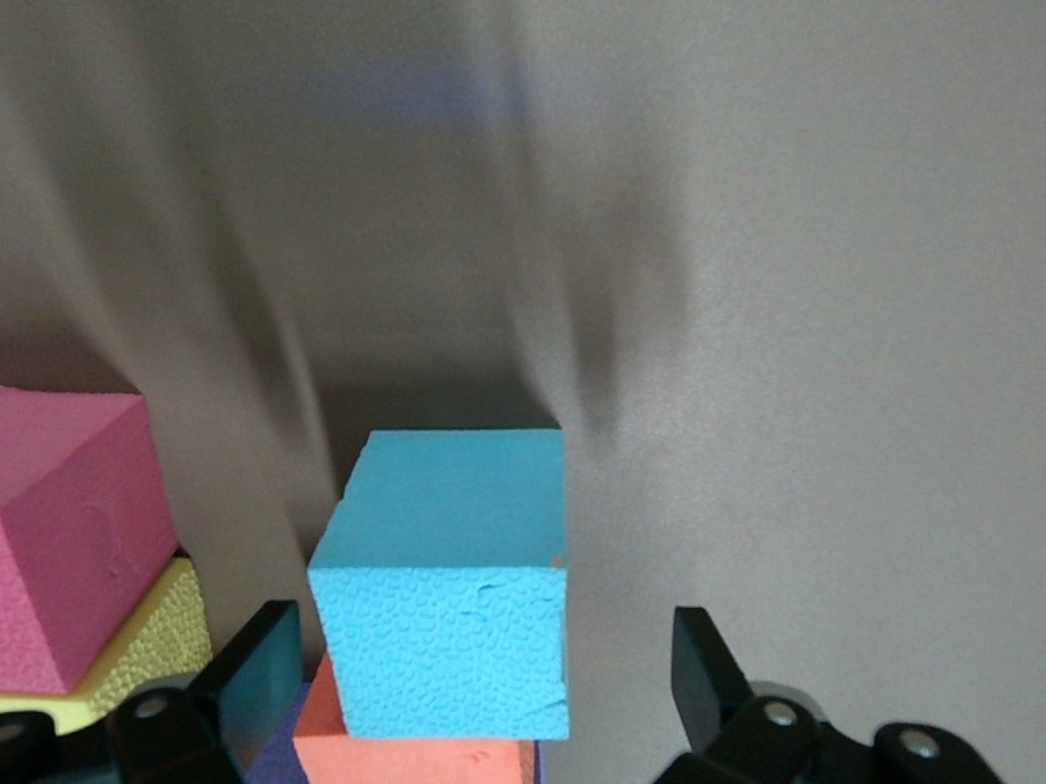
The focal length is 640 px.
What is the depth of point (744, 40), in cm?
14.5
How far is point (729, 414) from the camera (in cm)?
18.8
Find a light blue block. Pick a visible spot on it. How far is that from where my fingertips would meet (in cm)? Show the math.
Where the fingertips would meet: at (488, 638), depth ≈ 16.4 cm
Light blue block: at (443, 580), depth ≈ 13.8 cm
Forward = object depth − fingertip depth = 13.8 − 16.4 = -2.6 cm
Right of the fingertips ≈ -0.8 cm
Down from the fingertips ≈ -2.3 cm
Straight-line distance = √(forward² + right² + down²) = √((-2.6)² + (-0.8)² + (-2.3)²) = 3.6 cm
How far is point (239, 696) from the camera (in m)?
0.119
